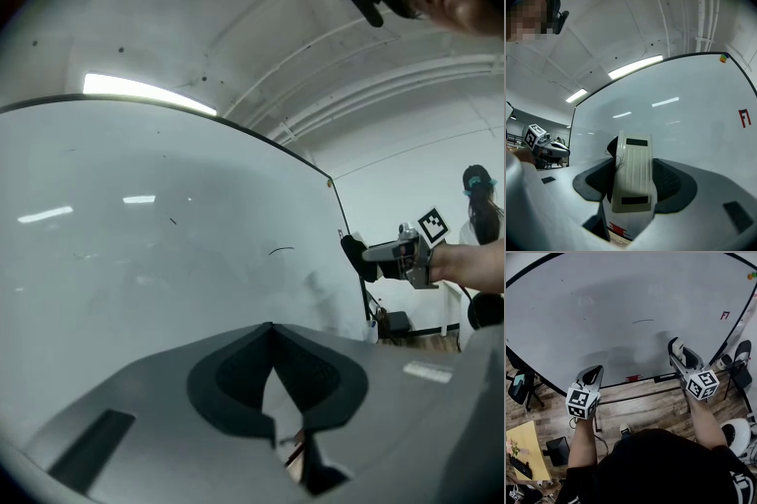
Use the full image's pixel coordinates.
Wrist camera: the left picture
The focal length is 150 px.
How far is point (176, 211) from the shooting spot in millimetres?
205

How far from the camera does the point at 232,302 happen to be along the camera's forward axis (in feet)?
0.750

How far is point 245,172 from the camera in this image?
0.309 metres

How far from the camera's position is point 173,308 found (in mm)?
177

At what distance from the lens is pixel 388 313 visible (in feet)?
3.893

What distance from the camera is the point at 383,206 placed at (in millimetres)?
1298

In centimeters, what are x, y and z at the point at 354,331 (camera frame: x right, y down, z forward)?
(44.3, 35.7, 51.5)

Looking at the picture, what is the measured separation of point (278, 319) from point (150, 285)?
226mm

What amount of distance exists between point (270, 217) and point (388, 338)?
2156 millimetres

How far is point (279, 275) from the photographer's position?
30.6 centimetres

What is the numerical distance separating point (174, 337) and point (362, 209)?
2.038m

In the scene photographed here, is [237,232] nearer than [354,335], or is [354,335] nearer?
[237,232]

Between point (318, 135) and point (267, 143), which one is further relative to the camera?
point (318, 135)

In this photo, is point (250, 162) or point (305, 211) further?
point (305, 211)

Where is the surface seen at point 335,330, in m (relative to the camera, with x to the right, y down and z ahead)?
(0.272, 0.261, 0.410)

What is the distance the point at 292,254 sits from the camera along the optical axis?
34.4 cm

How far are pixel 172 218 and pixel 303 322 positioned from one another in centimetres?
34.2
